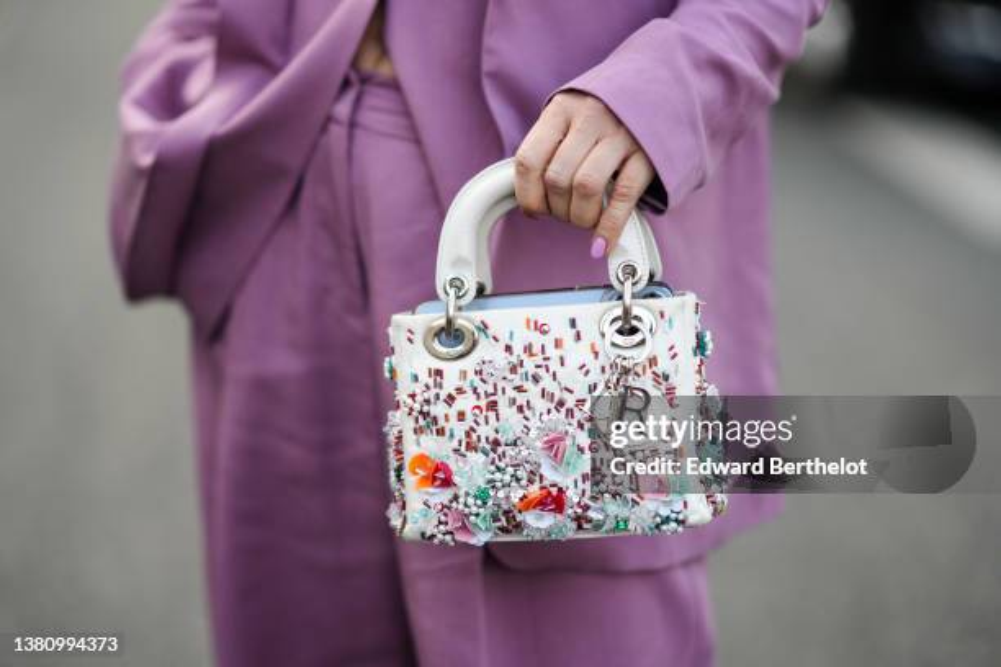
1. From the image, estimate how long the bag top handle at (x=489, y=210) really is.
4.6 inches
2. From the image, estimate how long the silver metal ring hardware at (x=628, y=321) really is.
2.0 inches
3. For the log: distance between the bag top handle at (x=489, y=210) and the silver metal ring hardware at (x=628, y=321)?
4.2 inches
